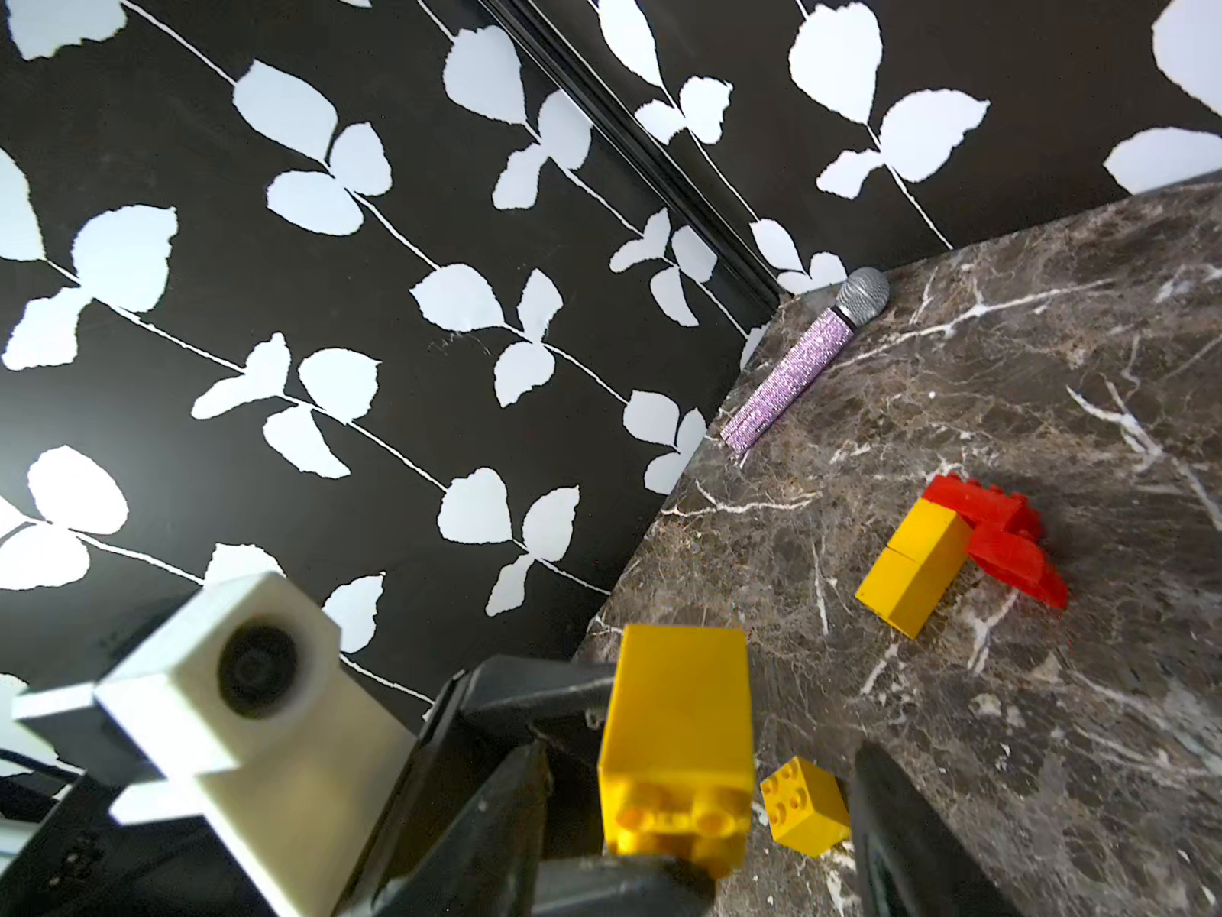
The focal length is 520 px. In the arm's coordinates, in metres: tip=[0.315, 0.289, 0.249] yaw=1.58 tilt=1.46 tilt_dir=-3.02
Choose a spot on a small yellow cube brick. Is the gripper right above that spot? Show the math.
Small yellow cube brick: at (804, 805)
Spot straight below the gripper: (736, 789)
Offset right in the image ~ -0.108 m, after correcting for the viewing angle (in raw pixels, the point is right of the landing spot)
Offset up in the image ~ 0.087 m, after correcting for the viewing angle (in raw pixels, the point is below the landing spot)
Image right, in the arm's axes = (cos(yaw), sin(yaw)) = (cos(1.58), sin(1.58)) = (-0.009, 1.000)
Image up, in the arm's axes = (-sin(yaw), cos(yaw)) = (-1.000, -0.009)
Move = offset right * image right + offset up * image up = -0.108 * (-0.009, 1.000) + 0.087 * (-1.000, -0.009) = (-0.086, -0.109) m
New position = tip + move = (0.315, 0.289) + (-0.086, -0.109) = (0.229, 0.180) m
Length of the move = sqrt((-0.086)**2 + (-0.109)**2) = 0.139 m
Lined up (within 0.02 m)? 0.139 >= 0.02, so no
